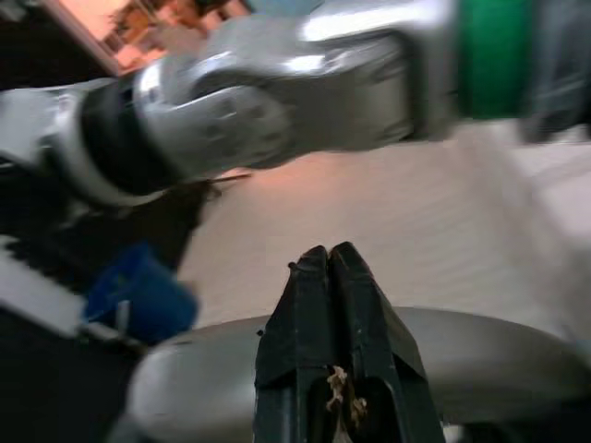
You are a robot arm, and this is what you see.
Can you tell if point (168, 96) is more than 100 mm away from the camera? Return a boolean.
True

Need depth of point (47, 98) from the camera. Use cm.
17.2 cm

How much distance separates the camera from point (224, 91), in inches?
5.4 in

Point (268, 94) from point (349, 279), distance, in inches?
3.2 in

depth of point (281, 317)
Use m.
0.075 m

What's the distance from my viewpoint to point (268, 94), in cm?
13.4 cm

